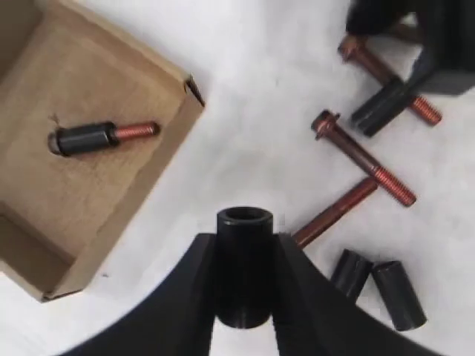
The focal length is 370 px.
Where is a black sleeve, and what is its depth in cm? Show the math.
Location: (244, 282)
Endpoints: (242, 207), (247, 329)
Size in pixels = √((247 - 242)² + (329 - 207)²) = 122 px
Real size ≈ 3.7 cm
Depth = focal length × real size / size in pixels = 370 × 3.7 / 122 = 11.2 cm
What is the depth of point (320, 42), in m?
0.242
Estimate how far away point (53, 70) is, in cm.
27.1
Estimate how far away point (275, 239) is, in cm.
11.0
